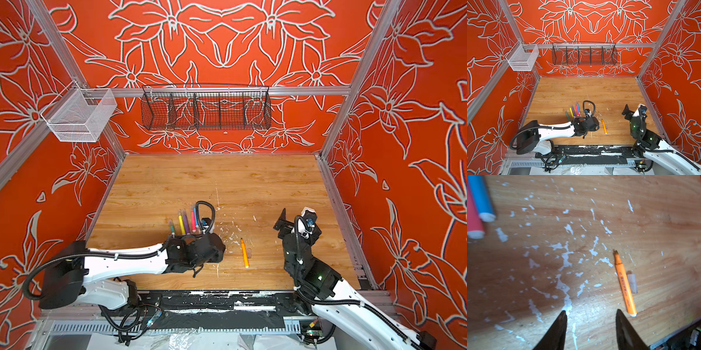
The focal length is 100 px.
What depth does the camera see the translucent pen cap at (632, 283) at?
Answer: Its depth is about 195 mm.
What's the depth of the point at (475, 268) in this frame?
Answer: Close to 136 mm.
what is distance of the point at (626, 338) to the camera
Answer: Maybe 62 mm.
